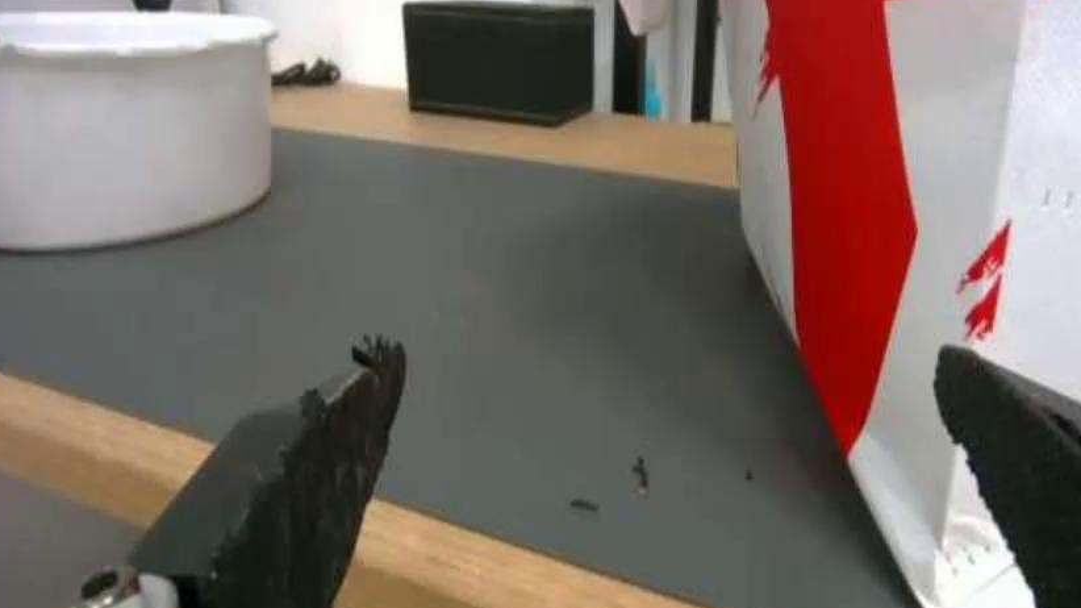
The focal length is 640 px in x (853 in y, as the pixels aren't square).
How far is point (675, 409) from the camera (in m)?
0.296
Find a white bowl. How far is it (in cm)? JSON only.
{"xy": [129, 129], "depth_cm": 37.3}
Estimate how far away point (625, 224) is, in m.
0.494
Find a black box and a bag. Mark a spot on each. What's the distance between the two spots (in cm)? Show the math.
Black box: pixel (488, 59), depth ≈ 73.5 cm
Bag: pixel (988, 86), depth ≈ 15.5 cm
Difference across the image ≈ 32.5 cm
Depth difference = 73.5 − 15.5 = 58.0 cm
Total distance = √(difference across the image² + depth difference²) = √(32.5² + 58.0²) = 66.5 cm
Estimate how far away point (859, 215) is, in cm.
19.8
